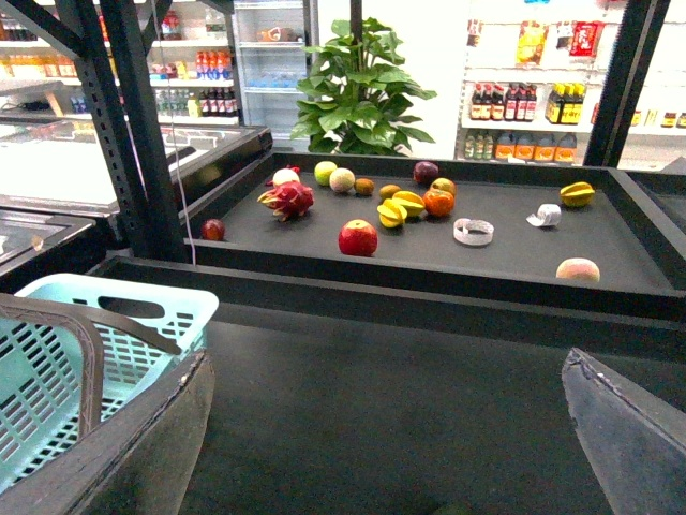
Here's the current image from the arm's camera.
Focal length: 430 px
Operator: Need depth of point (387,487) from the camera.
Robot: approximately 53.5 centimeters
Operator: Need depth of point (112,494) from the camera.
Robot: approximately 6.4 centimeters
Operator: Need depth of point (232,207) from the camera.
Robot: approximately 132.5 centimeters
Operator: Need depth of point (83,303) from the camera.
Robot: approximately 64.4 centimeters
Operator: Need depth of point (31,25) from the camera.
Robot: approximately 60.9 centimeters
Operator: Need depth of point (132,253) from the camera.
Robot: approximately 93.5 centimeters
